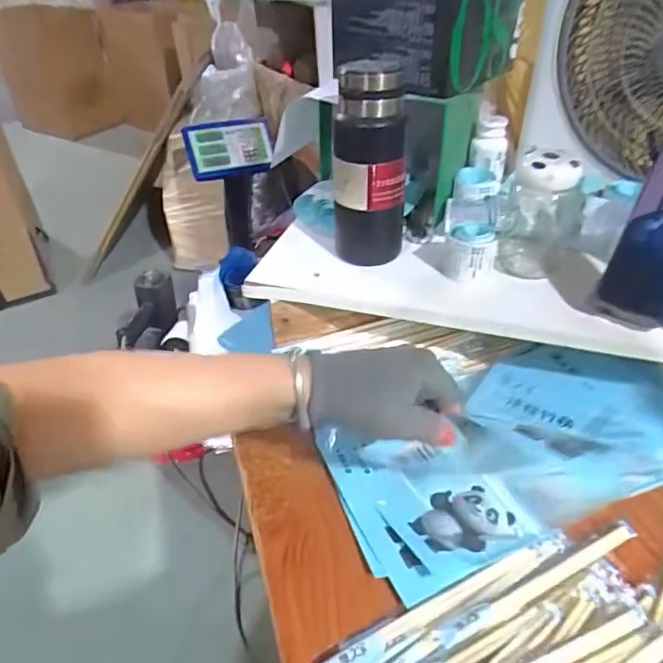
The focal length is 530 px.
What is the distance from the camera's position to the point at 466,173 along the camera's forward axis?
2.367 feet

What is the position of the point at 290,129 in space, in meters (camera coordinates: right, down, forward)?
(-0.057, -0.277, 0.729)

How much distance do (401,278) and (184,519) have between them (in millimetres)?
736

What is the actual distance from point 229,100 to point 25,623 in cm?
139.6

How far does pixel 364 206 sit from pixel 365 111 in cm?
10.1

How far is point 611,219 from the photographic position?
0.649m

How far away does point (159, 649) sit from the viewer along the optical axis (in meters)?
0.918

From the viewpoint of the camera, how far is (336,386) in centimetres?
36.2

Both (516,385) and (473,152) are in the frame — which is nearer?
(516,385)

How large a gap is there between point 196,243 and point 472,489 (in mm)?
1427

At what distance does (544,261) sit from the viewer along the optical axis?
0.592m

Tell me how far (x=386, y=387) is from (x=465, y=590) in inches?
7.90

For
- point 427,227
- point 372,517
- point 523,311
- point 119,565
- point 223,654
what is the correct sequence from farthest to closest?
point 119,565
point 223,654
point 427,227
point 523,311
point 372,517

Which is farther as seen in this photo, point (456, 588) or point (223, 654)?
point (223, 654)

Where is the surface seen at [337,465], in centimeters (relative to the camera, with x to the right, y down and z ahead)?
(0.6, 13.7, 54.4)

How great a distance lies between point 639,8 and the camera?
591 mm

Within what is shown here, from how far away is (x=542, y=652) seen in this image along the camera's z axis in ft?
1.245

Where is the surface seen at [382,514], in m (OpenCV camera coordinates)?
(0.048, 0.173, 0.500)

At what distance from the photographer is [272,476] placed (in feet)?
1.795

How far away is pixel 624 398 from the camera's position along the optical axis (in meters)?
0.578

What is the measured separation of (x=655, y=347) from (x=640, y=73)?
1.111ft

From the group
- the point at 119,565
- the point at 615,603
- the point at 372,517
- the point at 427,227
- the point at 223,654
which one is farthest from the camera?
the point at 119,565
